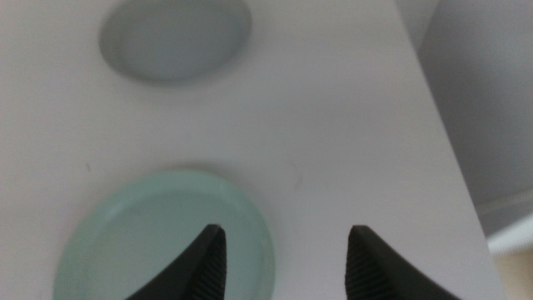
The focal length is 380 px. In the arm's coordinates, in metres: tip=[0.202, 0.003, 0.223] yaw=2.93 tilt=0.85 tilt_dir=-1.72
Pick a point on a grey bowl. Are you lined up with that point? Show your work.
Grey bowl: at (174, 37)
Spot straight below the gripper: below the picture
Offset right in the picture ≈ -0.135 m
Offset up in the picture ≈ 0.303 m
Picture right, in the arm's axes = (cos(yaw), sin(yaw)) = (cos(2.93), sin(2.93)) = (-0.978, 0.210)
Picture up, in the arm's axes = (-sin(yaw), cos(yaw)) = (-0.210, -0.978)
Move = offset right · picture right + offset up · picture up = -0.135 · (-0.978, 0.210) + 0.303 · (-0.210, -0.978) = (0.068, -0.325) m
New position = tip + move = (0.202, 0.003) + (0.068, -0.325) = (0.270, -0.322) m
Distance to move = √(0.068² + (-0.325)²) = 0.332 m
Lined up (within 0.02 m)? 0.332 ≥ 0.02, so no
